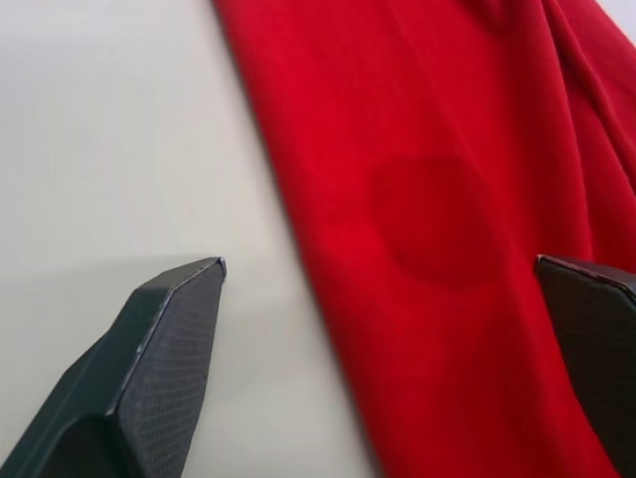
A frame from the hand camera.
> At what distance from the camera does the spot at (211, 198) appear? Answer in millimetres.
121 mm
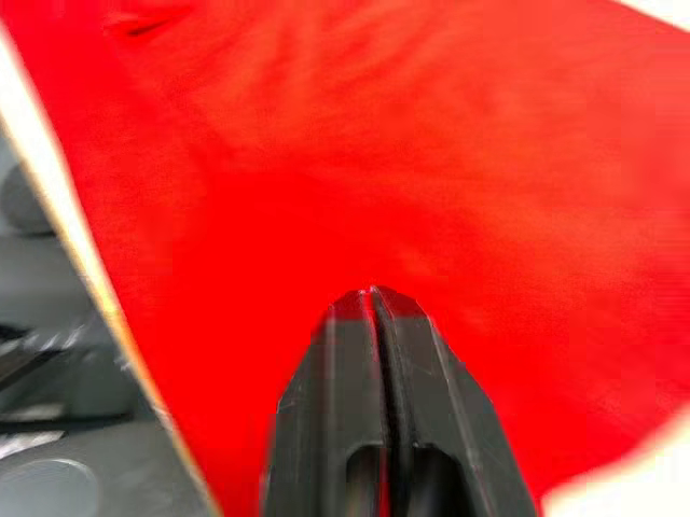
> At what distance from the camera does the spot at (562, 91) appear? Answer in millimetres.
181 mm
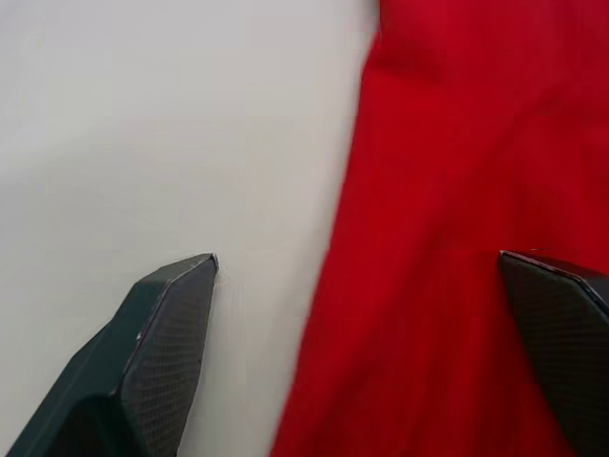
> At what distance from the camera does the spot at (350, 190) appear? Answer in millimetres.
105 mm
